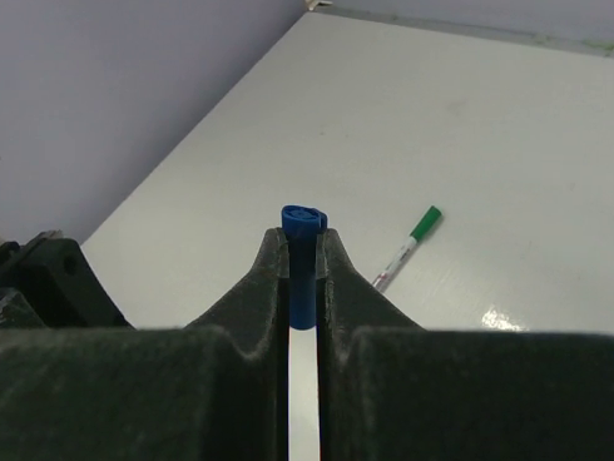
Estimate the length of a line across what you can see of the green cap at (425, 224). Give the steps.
Physical size ≈ 3.7 cm
Opposite edges: (415, 238), (437, 209)
Apparent size = sqrt((437 - 415)^2 + (238 - 209)^2) = 36 px
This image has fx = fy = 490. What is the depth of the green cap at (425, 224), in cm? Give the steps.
Depth = focal length * physical size / apparent size = 490 * 3.7 / 36 = 50.4 cm
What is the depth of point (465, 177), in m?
0.52
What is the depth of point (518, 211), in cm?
46.8
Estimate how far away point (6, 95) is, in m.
0.63
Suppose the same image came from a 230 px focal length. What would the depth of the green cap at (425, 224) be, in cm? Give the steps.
Depth = focal length * physical size / apparent size = 230 * 3.7 / 36 = 23.6 cm
